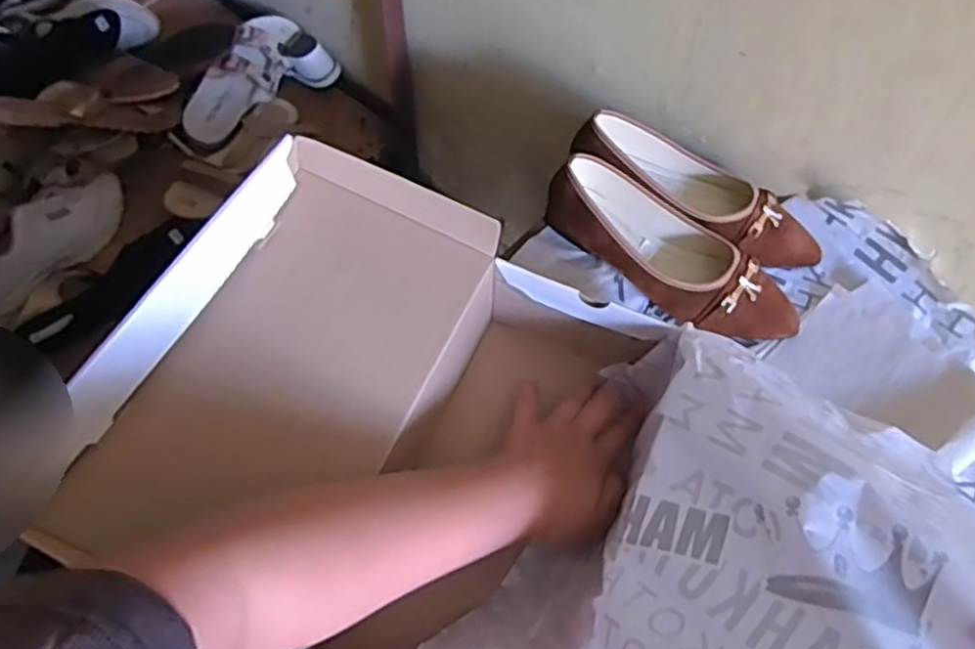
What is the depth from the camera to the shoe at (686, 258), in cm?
61.3
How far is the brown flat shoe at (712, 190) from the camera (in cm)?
64.9
